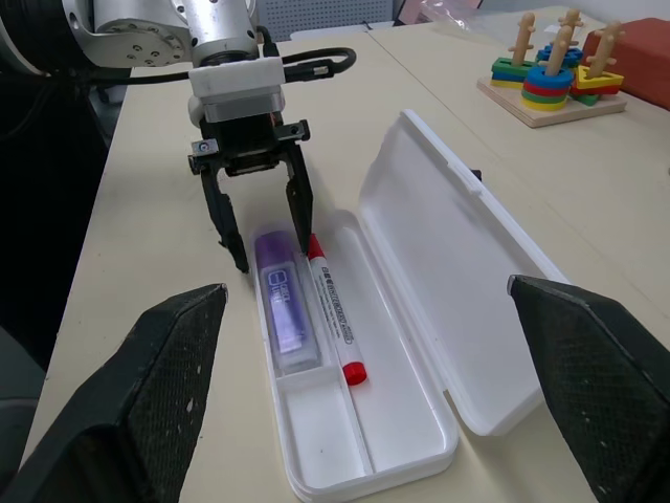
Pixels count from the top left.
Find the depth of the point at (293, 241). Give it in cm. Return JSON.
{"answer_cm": 32.4}
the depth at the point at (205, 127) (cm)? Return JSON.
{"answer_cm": 26.9}
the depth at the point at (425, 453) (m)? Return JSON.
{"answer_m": 0.214}
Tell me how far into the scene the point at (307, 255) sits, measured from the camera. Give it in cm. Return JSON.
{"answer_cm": 30.7}
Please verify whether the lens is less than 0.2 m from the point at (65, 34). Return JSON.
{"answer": false}
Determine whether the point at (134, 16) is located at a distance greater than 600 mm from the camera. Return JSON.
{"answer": false}
